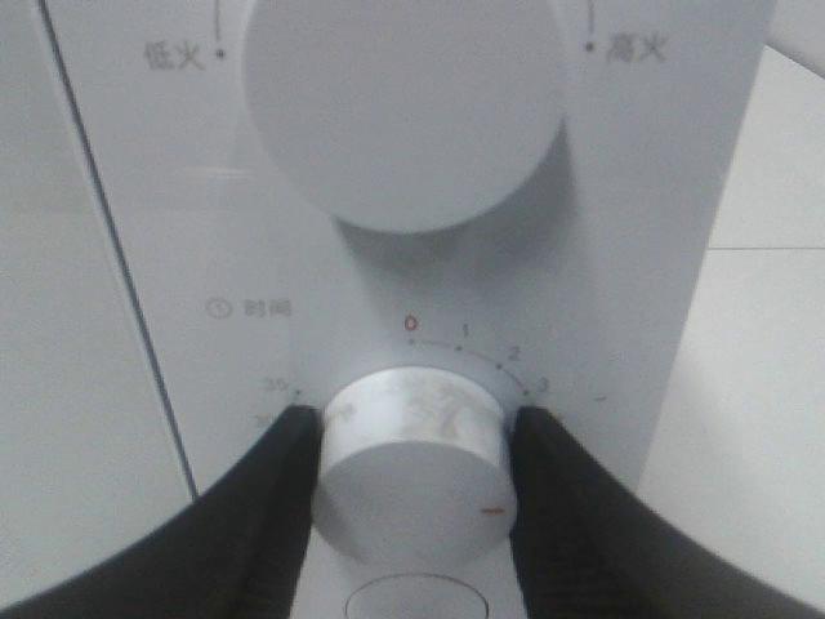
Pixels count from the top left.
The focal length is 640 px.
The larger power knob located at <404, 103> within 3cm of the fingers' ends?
No
